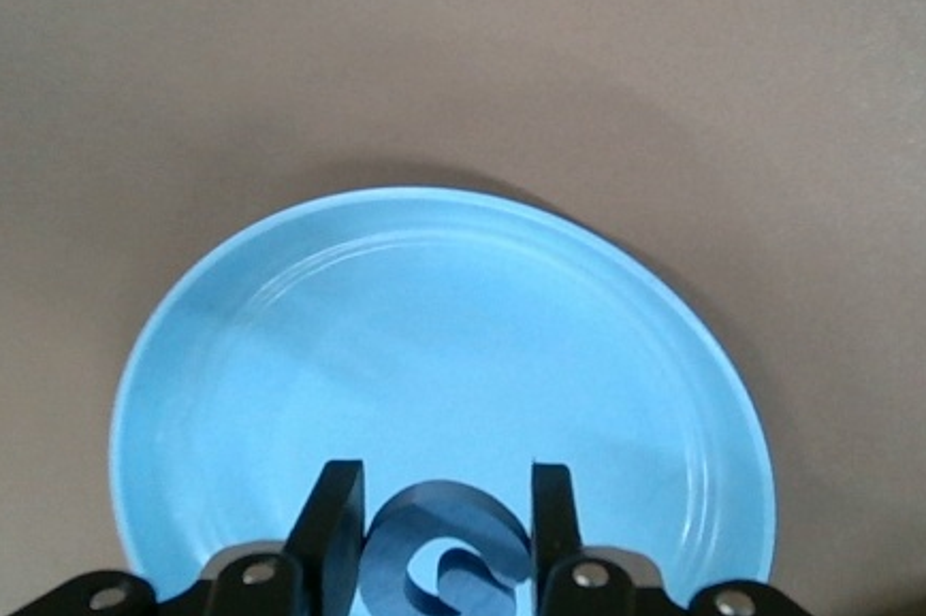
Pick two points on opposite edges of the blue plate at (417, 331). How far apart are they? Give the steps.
Actual size ≈ 17.9 cm
Opposite edges: (120, 390), (746, 395)
Size in pixels = sqrt((746 - 120)^2 + (395 - 390)^2) = 626 px
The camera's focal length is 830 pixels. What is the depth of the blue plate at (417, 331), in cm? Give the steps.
Distance = focal length * actual size / size in pixels = 830 * 17.9 / 626 = 23.7 cm
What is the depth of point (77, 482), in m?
0.286
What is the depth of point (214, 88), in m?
0.247
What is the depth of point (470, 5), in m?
0.232
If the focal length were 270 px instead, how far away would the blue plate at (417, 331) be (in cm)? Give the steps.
Distance = focal length * actual size / size in pixels = 270 * 17.9 / 626 = 7.7 cm
